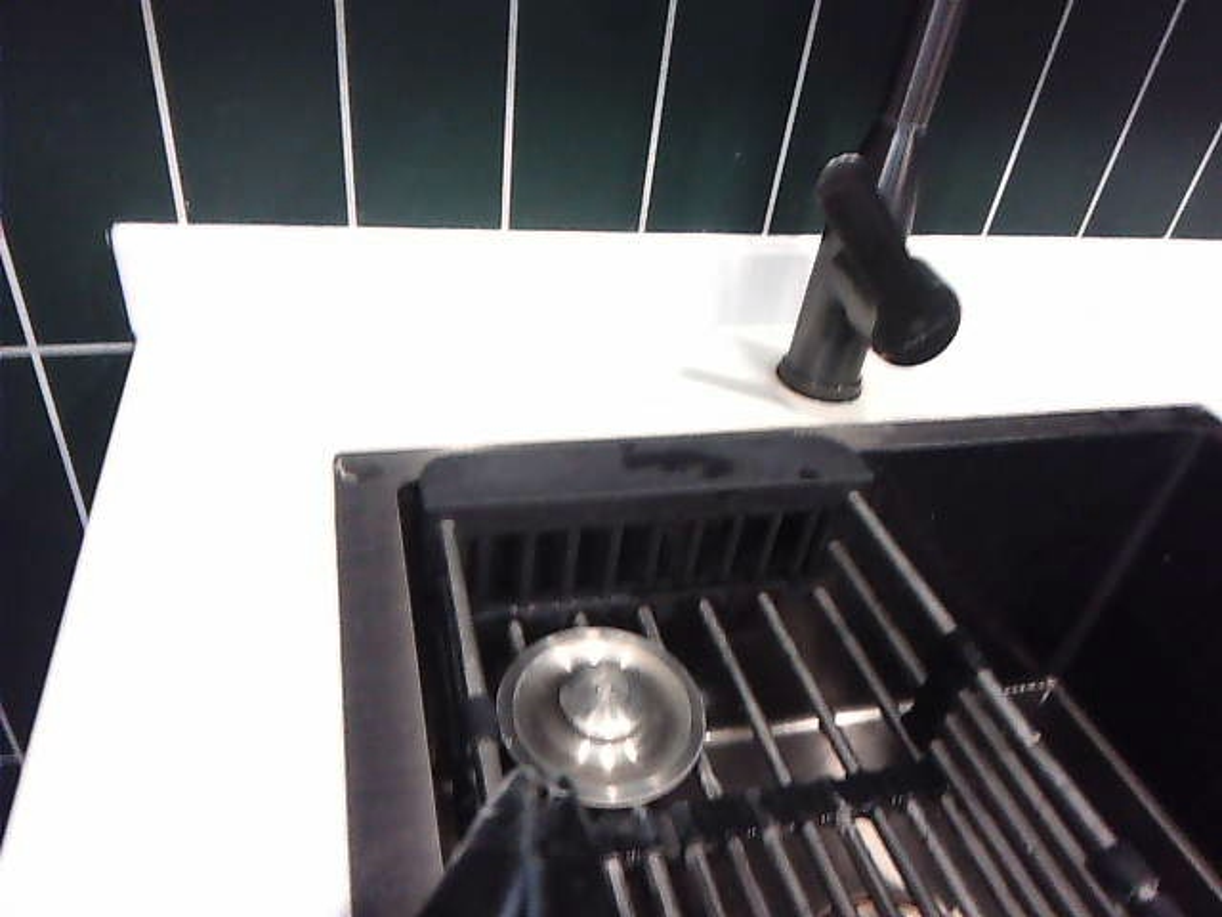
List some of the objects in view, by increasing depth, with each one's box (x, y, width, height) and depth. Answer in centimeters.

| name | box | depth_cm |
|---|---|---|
| black kitchen sink | [336, 409, 886, 506] | 33.9 |
| round metal sink strainer | [496, 627, 209, 181] | 34.7 |
| black dish drying rack | [405, 432, 773, 485] | 38.5 |
| black faucet | [777, 0, 189, 401] | 40.6 |

